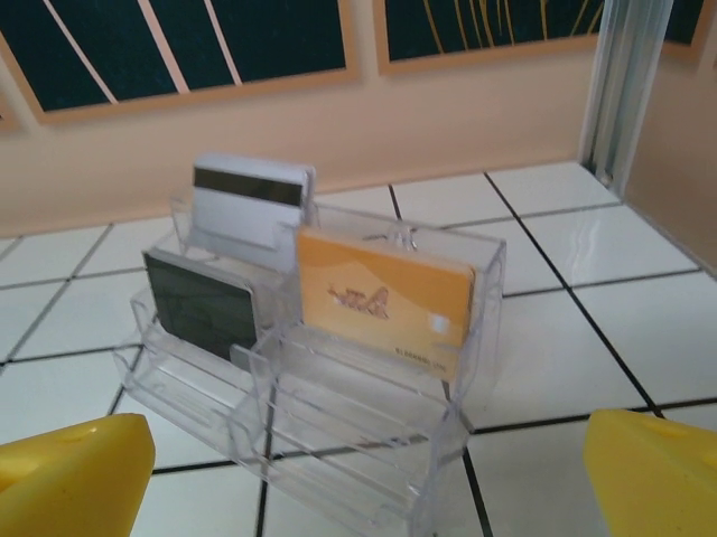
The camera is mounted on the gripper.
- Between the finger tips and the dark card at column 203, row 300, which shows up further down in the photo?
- The finger tips
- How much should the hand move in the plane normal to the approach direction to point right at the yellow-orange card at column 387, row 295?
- 10 millimeters to the right and 25 millimeters down
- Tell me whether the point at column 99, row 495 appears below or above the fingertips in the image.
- Below
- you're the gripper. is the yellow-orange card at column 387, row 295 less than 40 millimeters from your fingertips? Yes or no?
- No
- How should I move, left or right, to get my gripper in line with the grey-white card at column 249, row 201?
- Left
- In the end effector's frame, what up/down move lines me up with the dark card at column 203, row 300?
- 48 millimeters down
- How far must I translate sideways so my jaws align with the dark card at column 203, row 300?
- 87 millimeters to the left
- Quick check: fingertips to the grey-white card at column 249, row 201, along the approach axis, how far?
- Around 174 millimeters
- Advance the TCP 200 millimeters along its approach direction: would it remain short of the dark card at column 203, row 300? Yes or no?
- No
